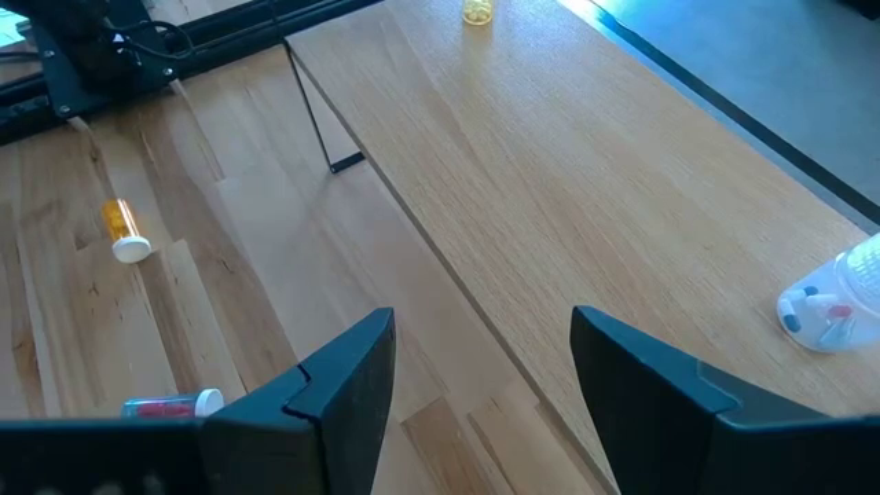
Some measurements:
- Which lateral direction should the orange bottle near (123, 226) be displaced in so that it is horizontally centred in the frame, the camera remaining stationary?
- Right
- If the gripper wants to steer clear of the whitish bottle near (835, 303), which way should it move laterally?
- Left
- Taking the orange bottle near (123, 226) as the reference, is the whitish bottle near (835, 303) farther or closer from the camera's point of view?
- Closer
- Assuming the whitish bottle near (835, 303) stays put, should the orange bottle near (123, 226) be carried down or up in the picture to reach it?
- Down
